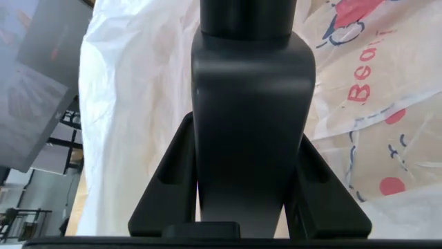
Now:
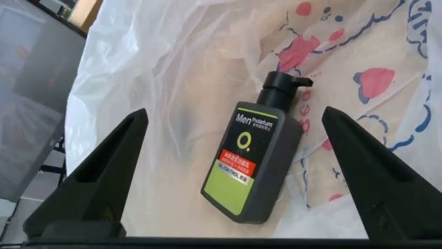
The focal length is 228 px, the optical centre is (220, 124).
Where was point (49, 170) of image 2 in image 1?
[58, 143]
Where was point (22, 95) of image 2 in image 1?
[26, 65]
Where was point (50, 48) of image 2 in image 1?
[52, 15]
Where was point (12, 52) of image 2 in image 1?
[13, 18]
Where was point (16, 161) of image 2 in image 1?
[24, 132]
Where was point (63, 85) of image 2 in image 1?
[67, 56]
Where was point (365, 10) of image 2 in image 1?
out of view
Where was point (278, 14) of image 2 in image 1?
out of view
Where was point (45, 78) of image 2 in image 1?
[49, 48]
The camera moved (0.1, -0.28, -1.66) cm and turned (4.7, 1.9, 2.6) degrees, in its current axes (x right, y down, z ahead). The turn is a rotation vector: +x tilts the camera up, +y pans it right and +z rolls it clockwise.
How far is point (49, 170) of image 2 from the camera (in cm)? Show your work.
In image 1: (58, 143)
Lens distortion: small
With the camera's turn undone = (58, 143) rotated by (-4.7, -1.9, -2.6) degrees = (46, 171)
Shift in x = 46 - 49 = -3 px, too small to triangulate
Estimated depth: about 86.6 cm
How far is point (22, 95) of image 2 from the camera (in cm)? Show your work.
In image 1: (26, 65)
Lens distortion: small
With the camera's turn undone = (26, 65) rotated by (-4.7, -1.9, -2.6) degrees = (14, 92)
Shift in x = 14 - 22 = -8 px, too small to triangulate
Estimated depth: about 39.7 cm
